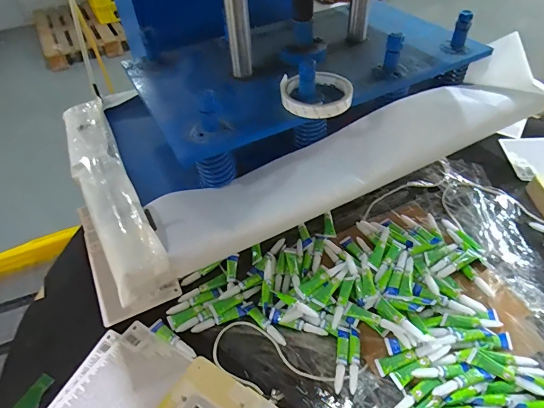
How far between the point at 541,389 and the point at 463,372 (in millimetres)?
82

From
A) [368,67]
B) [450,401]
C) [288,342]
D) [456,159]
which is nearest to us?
[450,401]

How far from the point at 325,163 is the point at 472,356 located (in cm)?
29.8

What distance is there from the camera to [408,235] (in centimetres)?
58.6

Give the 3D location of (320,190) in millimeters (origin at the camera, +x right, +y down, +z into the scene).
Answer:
(62, -17, 471)

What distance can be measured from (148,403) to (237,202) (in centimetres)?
26.8

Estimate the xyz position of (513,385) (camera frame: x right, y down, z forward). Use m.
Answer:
(0.279, 0.211, 0.430)

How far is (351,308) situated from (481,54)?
1.372 feet

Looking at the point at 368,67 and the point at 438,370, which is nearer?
the point at 438,370

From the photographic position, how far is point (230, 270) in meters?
0.564

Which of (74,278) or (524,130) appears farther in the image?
(524,130)

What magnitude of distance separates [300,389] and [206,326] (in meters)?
0.149

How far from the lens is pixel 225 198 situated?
0.448 metres

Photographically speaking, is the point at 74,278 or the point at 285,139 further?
the point at 74,278

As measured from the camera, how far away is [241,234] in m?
0.441

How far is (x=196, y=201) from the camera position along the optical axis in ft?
1.442

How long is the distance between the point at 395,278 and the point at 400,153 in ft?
0.575

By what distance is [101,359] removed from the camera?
48.9 centimetres

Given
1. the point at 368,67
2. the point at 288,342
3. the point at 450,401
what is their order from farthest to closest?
the point at 368,67
the point at 288,342
the point at 450,401

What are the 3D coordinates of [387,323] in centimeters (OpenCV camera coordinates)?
(14.8, 15.3, 47.6)

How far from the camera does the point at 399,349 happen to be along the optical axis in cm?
46.5

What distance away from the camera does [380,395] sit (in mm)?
444

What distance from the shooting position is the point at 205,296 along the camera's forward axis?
0.541m
